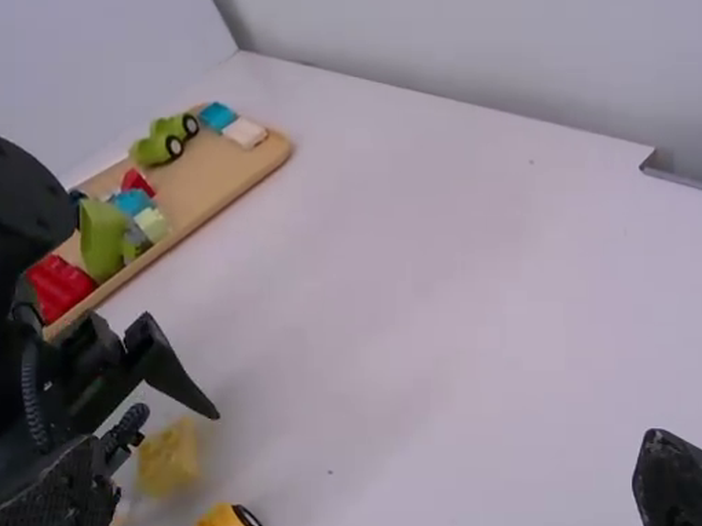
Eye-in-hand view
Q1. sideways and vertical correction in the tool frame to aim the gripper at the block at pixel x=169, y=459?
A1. left 12.9 cm, then down 18.8 cm

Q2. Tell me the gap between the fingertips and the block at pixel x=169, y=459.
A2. 29.3 cm

